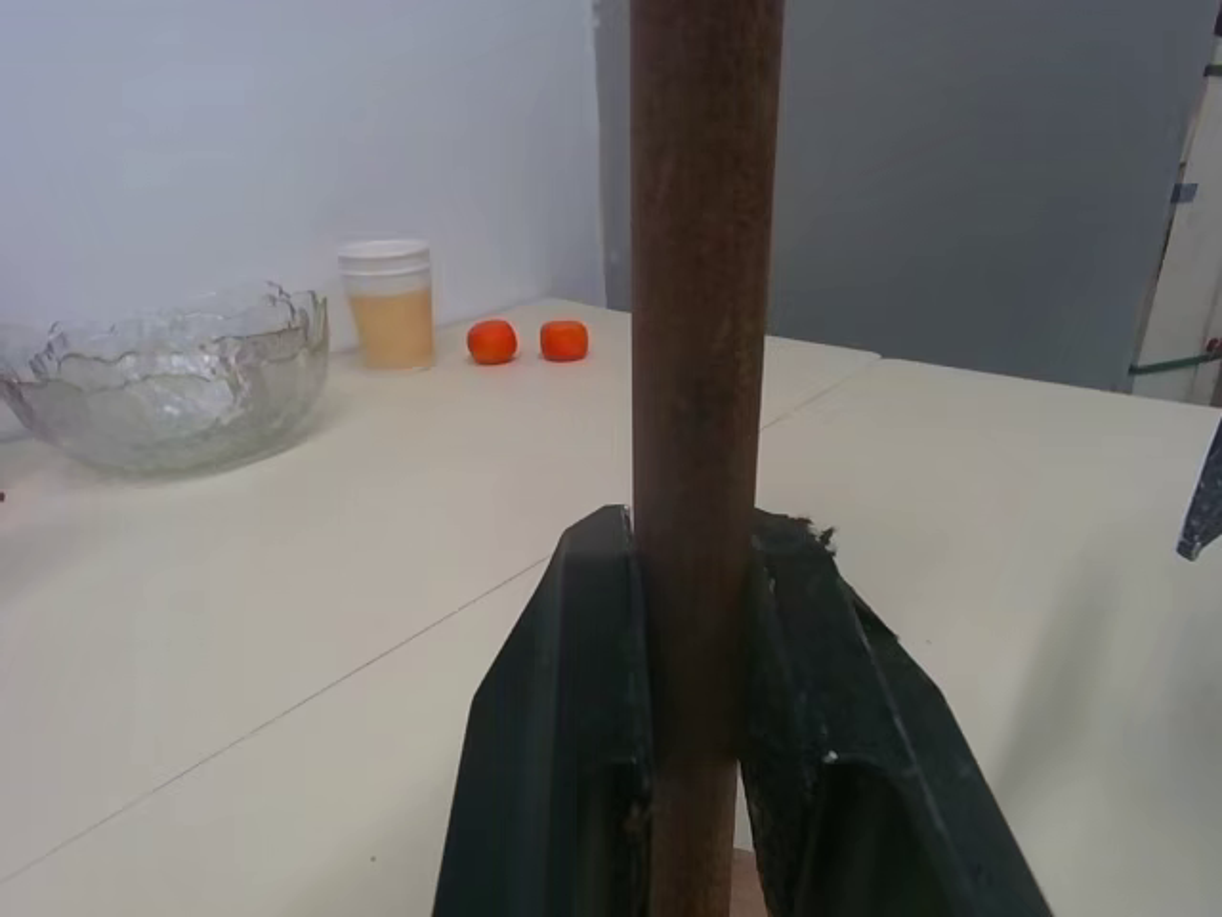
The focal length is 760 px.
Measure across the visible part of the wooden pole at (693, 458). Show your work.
Physical size ≈ 1.2 cm
Edges: (634, 458), (755, 458)
Size in the image = 755 - 634 = 121 px
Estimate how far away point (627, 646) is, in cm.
6.5
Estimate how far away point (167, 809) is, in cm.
22.6
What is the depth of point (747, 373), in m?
0.071
